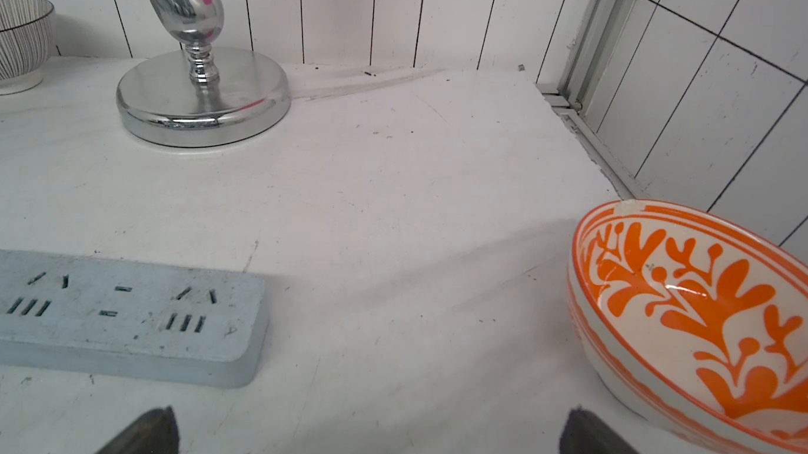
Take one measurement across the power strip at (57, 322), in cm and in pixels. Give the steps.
Actual span ≈ 5.2 cm
Endpoints: (53, 368), (65, 255)
Span in the image = √((65 − 53)² + (368 − 255)²) = 114 px
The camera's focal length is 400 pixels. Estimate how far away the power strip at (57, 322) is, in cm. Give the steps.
Depth = focal length × actual span ÷ span in the image = 400 × 5.2 ÷ 114 = 18.2 cm
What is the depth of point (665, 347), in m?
0.199
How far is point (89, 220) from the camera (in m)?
0.260
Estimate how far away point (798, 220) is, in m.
0.255
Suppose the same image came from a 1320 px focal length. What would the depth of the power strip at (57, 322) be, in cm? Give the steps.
Depth = focal length × actual span ÷ span in the image = 1320 × 5.2 ÷ 114 = 60.2 cm
